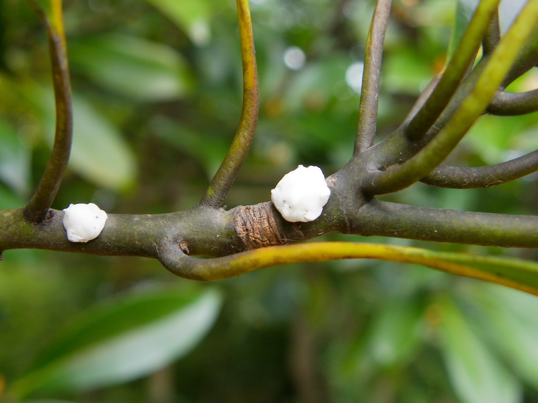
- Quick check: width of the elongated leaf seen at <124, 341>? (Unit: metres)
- About 0.024 m, judging by the image.
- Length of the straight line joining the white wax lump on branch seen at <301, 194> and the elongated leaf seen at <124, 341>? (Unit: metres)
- Estimated: 0.160 m.
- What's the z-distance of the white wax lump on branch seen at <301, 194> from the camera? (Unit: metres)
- The camera is 0.090 m from the white wax lump on branch seen at <301, 194>.
